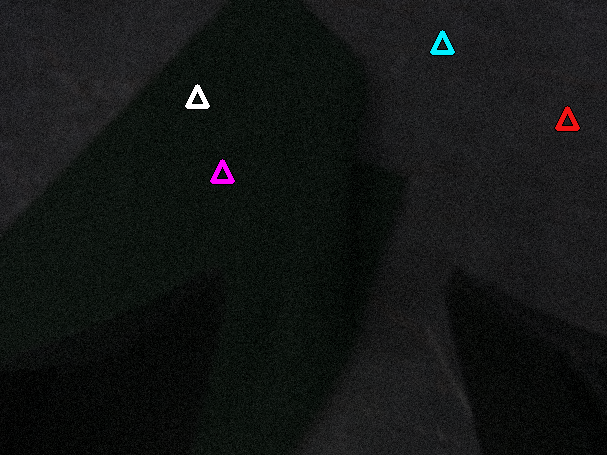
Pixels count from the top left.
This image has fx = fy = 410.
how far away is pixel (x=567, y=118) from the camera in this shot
Approx. 17.7 cm
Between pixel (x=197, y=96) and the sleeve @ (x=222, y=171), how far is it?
Approx. 4.5 cm
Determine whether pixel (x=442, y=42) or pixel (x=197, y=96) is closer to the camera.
Pixel (x=442, y=42)
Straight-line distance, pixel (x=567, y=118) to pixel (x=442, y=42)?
Approx. 6.9 cm
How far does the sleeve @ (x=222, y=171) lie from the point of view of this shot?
Approx. 21.9 cm
